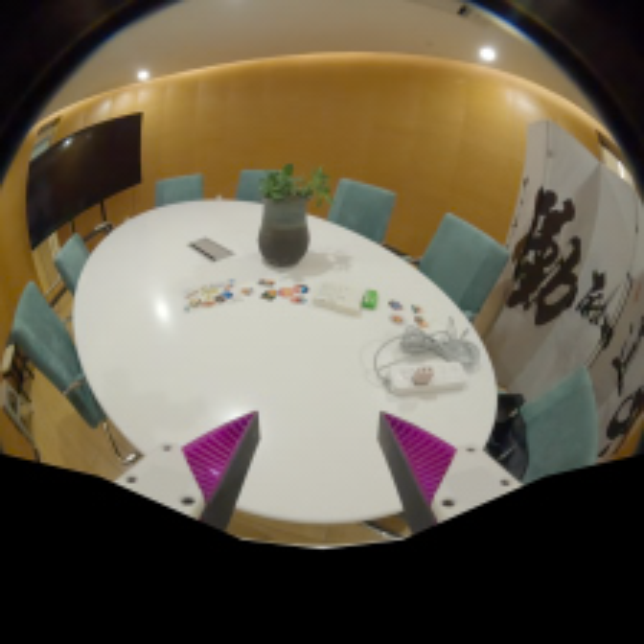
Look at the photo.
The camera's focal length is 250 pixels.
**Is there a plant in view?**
Yes, there is a leafy green plant in view.

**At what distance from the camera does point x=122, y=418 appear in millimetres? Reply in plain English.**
The depth is 407 mm.

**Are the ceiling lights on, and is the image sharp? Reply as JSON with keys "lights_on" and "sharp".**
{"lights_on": true, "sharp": false}

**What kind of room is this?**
A meeting room

